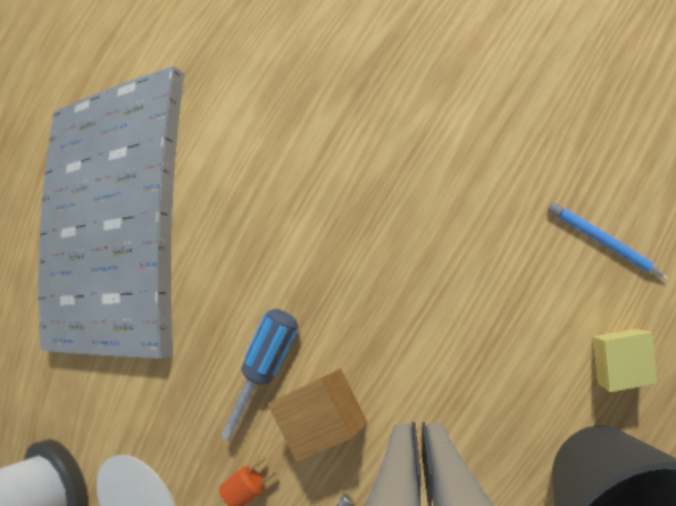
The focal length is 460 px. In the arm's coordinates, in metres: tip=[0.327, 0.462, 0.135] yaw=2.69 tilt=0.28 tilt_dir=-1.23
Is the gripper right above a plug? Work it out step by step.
Plug: at (243, 487)
Spot straight below the gripper: (445, 377)
Gap right in the picture ≈ -0.136 m
Gap up in the picture ≈ -0.082 m
Picture right, in the arm's axes = (cos(yaw), sin(yaw)) = (cos(2.69), sin(2.69)) = (-0.900, 0.436)
Picture up, in the arm's axes = (-sin(yaw), cos(yaw)) = (-0.436, -0.900)
Move = gap right × picture right + gap up × picture up = -0.136 × (-0.900, 0.436) + (-0.082) × (-0.436, -0.900) = (0.158, 0.015) m
New position = tip + move = (0.327, 0.462) + (0.158, 0.015) = (0.485, 0.477) m
Distance to move = √(0.158² + 0.015²) = 0.159 m
Lined up (within 0.02 m)? 0.159 ≥ 0.02, so no
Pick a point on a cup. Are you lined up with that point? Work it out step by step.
Cup: at (640, 505)
Spot straight below the gripper: (445, 377)
Gap right in the picture ≈ 0.124 m
Gap up in the picture ≈ -0.075 m
Picture right, in the arm's axes = (cos(yaw), sin(yaw)) = (cos(2.69), sin(2.69)) = (-0.900, 0.436)
Picture up, in the arm's axes = (-sin(yaw), cos(yaw)) = (-0.436, -0.900)
Move = gap right × picture right + gap up × picture up = 0.124 × (-0.900, 0.436) + (-0.075) × (-0.436, -0.900) = (-0.079, 0.122) m
New position = tip + move = (0.327, 0.462) + (-0.079, 0.122) = (0.248, 0.584) m
Distance to move = √((-0.079)² + 0.122²) = 0.145 m
Lined up (within 0.02 m)? 0.145 ≥ 0.02, so no
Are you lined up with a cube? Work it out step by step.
Cube: at (318, 414)
Spot straight below the gripper: (445, 377)
Gap right in the picture ≈ -0.070 m
Gap up in the picture ≈ -0.017 m
Picture right, in the arm's axes = (cos(yaw), sin(yaw)) = (cos(2.69), sin(2.69)) = (-0.900, 0.436)
Picture up, in the arm's axes = (-sin(yaw), cos(yaw)) = (-0.436, -0.900)
Move = gap right × picture right + gap up × picture up = -0.070 × (-0.900, 0.436) + (-0.017) × (-0.436, -0.900) = (0.070, -0.015) m
New position = tip + move = (0.327, 0.462) + (0.070, -0.015) = (0.397, 0.447) m
Distance to move = √(0.070² + (-0.015)²) = 0.072 m
Lined up (within 0.02 m)? 0.072 ≥ 0.02, so no
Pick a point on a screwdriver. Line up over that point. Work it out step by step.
Screwdriver: at (262, 362)
Spot straight below the gripper: (445, 377)
Gap right in the picture ≈ -0.114 m
Gap up in the picture ≈ 0.009 m
Picture right, in the arm's axes = (cos(yaw), sin(yaw)) = (cos(2.69), sin(2.69)) = (-0.900, 0.436)
Picture up, in the arm's axes = (-sin(yaw), cos(yaw)) = (-0.436, -0.900)
Move = gap right × picture right + gap up × picture up = -0.114 × (-0.900, 0.436) + 0.009 × (-0.436, -0.900) = (0.099, -0.058) m
New position = tip + move = (0.327, 0.462) + (0.099, -0.058) = (0.426, 0.404) m
Distance to move = √(0.099² + (-0.058)²) = 0.115 m
Lined up before moving (within 0.02 m)? 0.115 ≥ 0.02, so no
